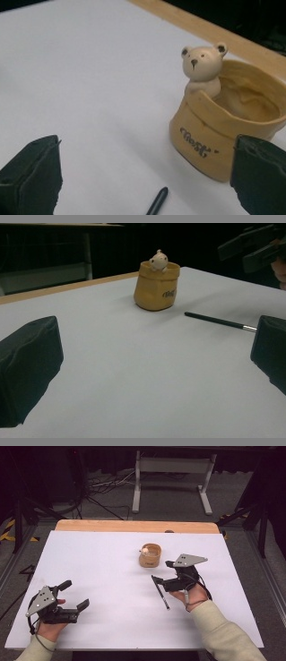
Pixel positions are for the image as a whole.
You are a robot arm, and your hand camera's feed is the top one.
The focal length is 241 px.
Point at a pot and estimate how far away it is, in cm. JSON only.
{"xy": [232, 130], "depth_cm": 16.6}
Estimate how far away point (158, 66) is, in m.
0.337
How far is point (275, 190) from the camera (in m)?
0.068
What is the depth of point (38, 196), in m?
0.068
